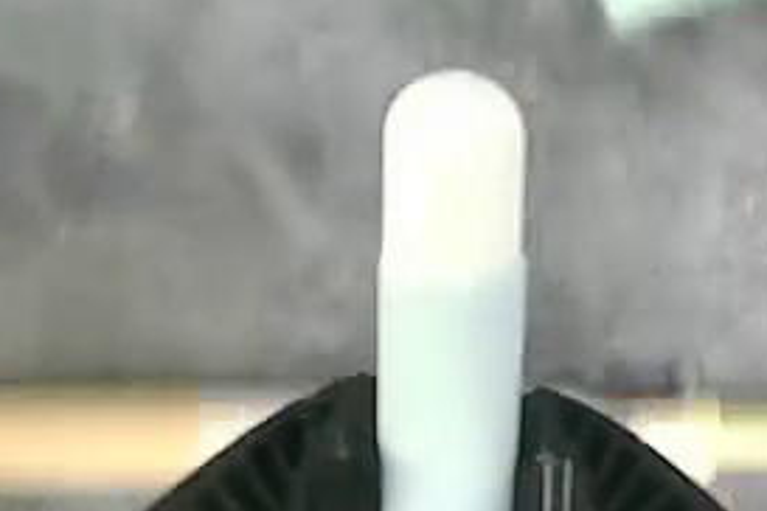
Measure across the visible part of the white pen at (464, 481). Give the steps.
Physical span ≈ 1.2 cm
Opposite edges: (384, 480), (513, 483)
Apparent span = √((513 - 384)² + (483 - 480)²) = 129 px
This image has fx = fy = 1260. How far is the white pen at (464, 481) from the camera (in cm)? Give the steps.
Depth = focal length × physical span / apparent span = 1260 × 1.2 / 129 = 11.7 cm
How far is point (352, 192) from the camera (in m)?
0.157
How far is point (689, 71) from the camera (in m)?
0.149
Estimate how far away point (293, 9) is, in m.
0.145
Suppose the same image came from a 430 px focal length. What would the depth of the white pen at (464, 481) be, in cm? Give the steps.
Depth = focal length × physical span / apparent span = 430 × 1.2 / 129 = 4.0 cm
